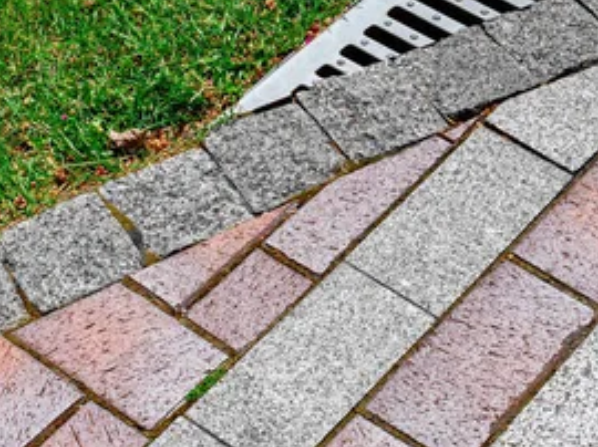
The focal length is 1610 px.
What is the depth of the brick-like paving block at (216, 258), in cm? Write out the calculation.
Edges: (134, 283), (292, 208)
Actual size ≈ 37.5 cm
Size in the image = √((292 - 134)² + (283 - 208)²) = 175 px
Depth = focal length × actual size / size in the image = 1610 × 37.5 / 175 = 345.0 cm
